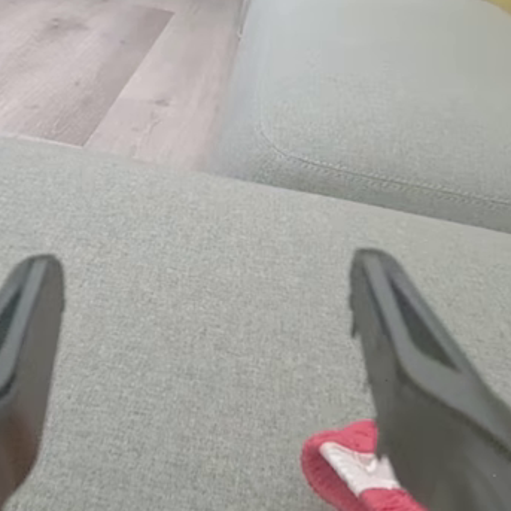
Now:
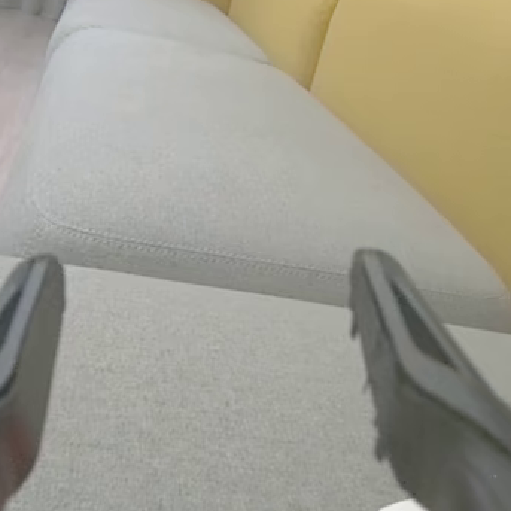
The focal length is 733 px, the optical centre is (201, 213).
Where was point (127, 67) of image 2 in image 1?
[339, 3]
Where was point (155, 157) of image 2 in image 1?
[382, 91]
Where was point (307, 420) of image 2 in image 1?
out of view
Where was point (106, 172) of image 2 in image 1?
[334, 105]
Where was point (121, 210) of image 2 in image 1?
[352, 143]
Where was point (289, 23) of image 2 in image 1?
out of view
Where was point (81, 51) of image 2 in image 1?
out of view
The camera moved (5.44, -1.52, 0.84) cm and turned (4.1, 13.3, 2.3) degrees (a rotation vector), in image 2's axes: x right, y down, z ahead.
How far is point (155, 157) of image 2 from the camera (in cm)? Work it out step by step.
Same point in image 1: (382, 91)
Lens distortion: small
With the camera's turn undone = (382, 91) rotated by (-4.1, -13.3, -2.3) degrees = (204, 144)
Disparity in x = 204 - 155 = 49 px
Pixels from centre = 204 - 201 = 3 px
Depth = (focal length * move right - pixels from centre * move ahead) / disparity = (733 * 5.44 - 3 * 0.84) / 49 = (3987.52 - 2.52) / 49 = 3985 / 49 = 81.3 cm
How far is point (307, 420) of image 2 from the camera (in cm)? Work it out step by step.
Same point in image 1: out of view, so can't triangulate
Estimated depth ≈ 39.6 cm
